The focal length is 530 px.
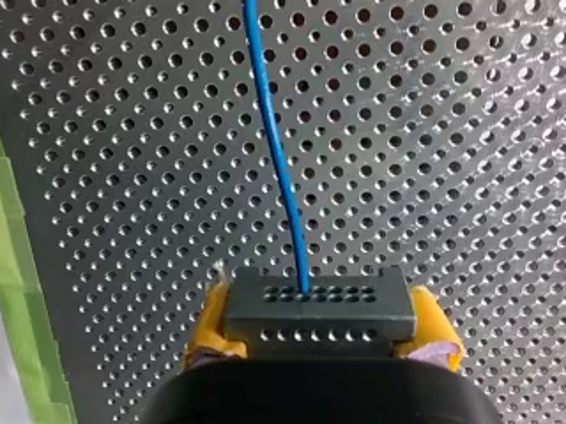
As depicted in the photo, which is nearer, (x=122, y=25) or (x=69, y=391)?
(x=122, y=25)

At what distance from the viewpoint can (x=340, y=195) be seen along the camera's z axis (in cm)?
38.3

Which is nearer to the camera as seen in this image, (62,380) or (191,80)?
(191,80)

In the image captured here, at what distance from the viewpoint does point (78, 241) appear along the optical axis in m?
0.415

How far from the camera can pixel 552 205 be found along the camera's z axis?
365 mm

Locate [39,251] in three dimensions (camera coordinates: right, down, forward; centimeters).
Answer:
(-18.7, 3.1, 42.3)

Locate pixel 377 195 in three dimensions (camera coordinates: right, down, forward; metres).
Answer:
(0.067, -0.012, 0.374)

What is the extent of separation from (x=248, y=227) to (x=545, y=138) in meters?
0.214

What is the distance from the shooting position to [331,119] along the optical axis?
1.170 feet

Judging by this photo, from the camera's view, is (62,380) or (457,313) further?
(62,380)

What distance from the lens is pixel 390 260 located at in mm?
395

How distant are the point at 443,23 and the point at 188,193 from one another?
0.674ft

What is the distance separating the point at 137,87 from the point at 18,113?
0.087 metres

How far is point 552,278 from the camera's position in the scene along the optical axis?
388mm

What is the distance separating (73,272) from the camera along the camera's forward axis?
0.428m

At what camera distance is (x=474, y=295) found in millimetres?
401

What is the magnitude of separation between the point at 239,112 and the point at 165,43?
0.203ft

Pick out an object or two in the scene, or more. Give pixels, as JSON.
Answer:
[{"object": "blue cable", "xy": [275, 151]}, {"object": "grey connector block", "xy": [321, 310]}]
